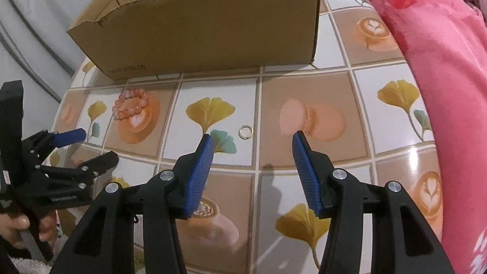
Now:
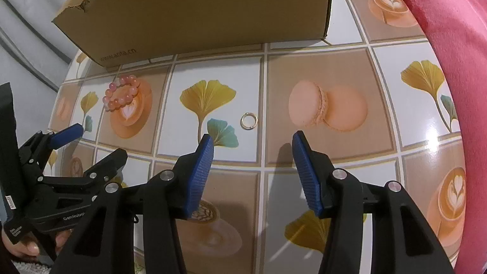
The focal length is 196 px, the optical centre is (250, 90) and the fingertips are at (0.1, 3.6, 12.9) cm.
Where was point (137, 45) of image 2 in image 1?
[146, 62]
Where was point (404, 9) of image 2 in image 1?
[386, 34]
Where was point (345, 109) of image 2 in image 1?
[327, 122]
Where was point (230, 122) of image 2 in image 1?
[230, 133]
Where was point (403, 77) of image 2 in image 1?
[379, 95]
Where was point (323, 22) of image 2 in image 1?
[310, 50]
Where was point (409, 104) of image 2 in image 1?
[384, 118]
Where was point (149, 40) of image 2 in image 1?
[159, 59]
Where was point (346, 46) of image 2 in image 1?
[330, 70]
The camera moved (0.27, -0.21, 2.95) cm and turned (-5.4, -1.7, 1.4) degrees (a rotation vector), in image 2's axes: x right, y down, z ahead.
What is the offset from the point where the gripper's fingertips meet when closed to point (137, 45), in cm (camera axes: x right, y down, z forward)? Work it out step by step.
In image 1: (146, 62)
Lens distortion: too large to triangulate
Depth ≈ 18.4 cm
Right of the camera ≈ -12.4 cm
Down from the camera ≈ -4.9 cm
From the fingertips = (right, down, depth) - fingertips = (-12.4, -4.9, 18.4) - (0.1, 3.6, 12.9) = (-12.5, -8.5, 5.5) cm
Between the fingers? no
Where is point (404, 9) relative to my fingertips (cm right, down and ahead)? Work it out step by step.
In image 1: (386, 34)
Lens distortion: too large to triangulate
Depth ≈ 15.1 cm
Right of the camera ≈ 16.9 cm
Down from the camera ≈ -8.9 cm
From the fingertips = (right, down, depth) - fingertips = (16.9, -8.9, 15.1) - (0.1, 3.6, 12.9) = (16.8, -12.5, 2.2) cm
Between the fingers? no
